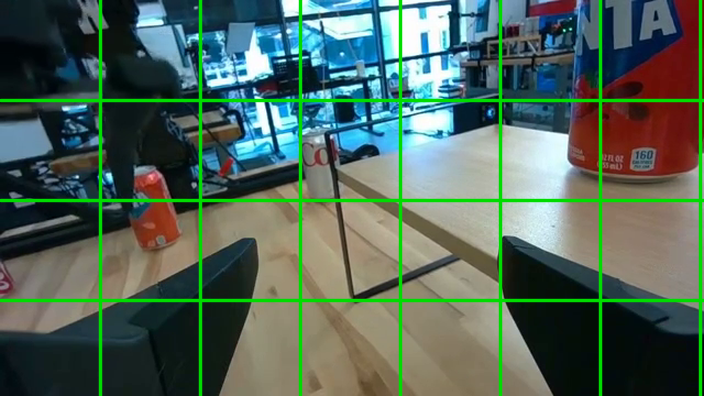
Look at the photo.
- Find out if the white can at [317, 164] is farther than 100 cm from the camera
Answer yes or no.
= no
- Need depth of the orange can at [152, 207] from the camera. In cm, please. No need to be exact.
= 58
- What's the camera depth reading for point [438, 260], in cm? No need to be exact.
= 42
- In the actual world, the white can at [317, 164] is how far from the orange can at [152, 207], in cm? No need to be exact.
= 28
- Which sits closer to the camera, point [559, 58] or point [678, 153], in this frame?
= point [678, 153]
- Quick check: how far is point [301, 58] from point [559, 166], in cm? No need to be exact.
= 393
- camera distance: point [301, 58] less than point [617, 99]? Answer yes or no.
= no
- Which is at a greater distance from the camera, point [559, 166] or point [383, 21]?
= point [383, 21]
